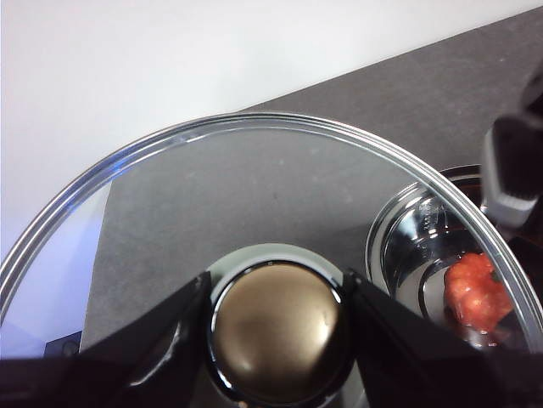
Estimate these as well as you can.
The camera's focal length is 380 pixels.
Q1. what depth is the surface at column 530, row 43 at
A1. 76.3cm

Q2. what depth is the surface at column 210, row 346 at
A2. 10.6cm

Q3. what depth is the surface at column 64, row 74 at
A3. 73.7cm

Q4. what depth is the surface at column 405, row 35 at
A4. 80.4cm

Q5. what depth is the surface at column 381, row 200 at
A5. 61.5cm

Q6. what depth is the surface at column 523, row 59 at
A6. 73.9cm

